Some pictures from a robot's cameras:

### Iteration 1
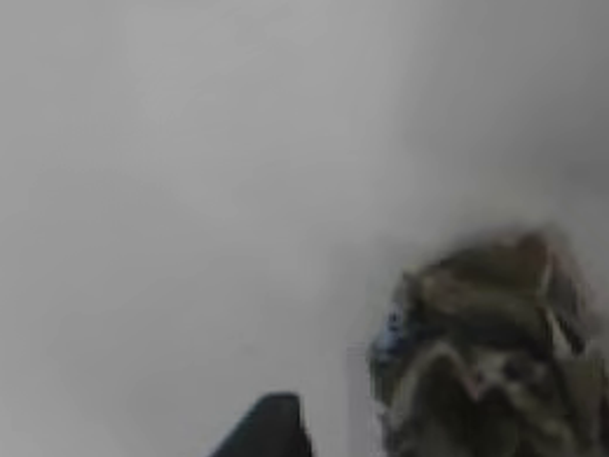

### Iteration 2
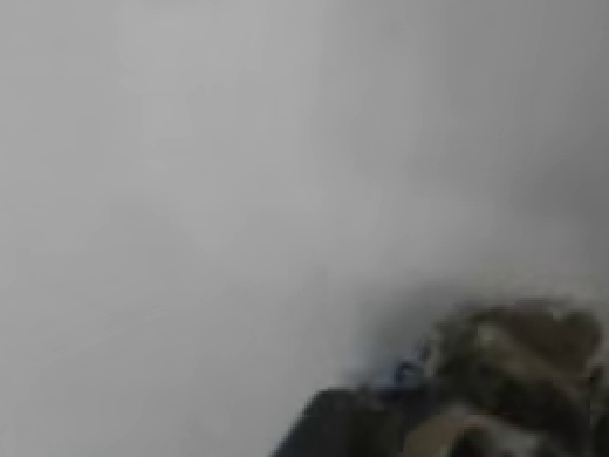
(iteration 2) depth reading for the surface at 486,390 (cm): 11.3
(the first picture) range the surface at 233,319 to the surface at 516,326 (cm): 3.8

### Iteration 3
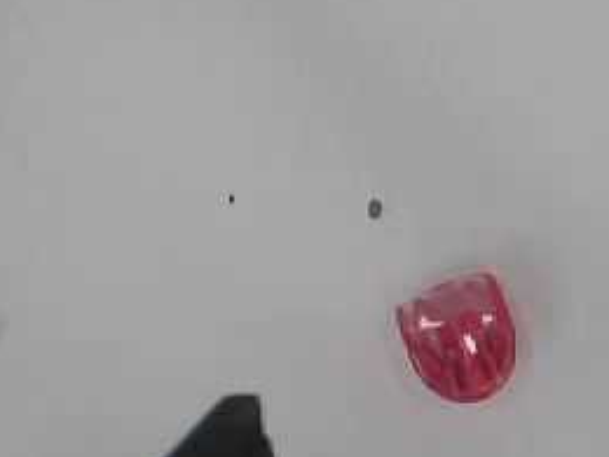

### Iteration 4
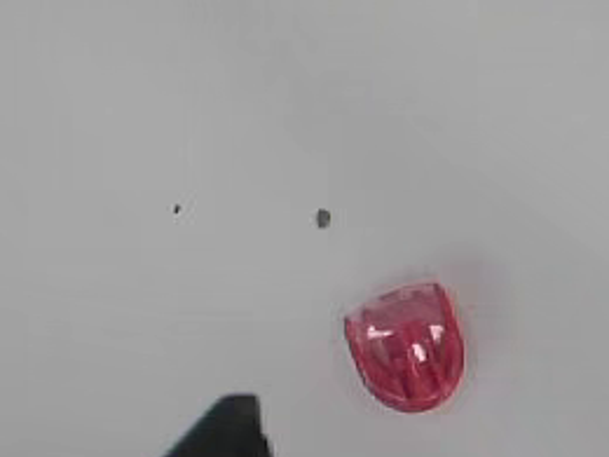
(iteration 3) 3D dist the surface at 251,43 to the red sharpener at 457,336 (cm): 12.7
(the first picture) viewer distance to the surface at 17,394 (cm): 15.1
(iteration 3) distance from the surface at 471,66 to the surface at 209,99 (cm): 9.3
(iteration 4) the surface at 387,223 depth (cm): 40.2
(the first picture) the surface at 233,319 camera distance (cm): 14.2
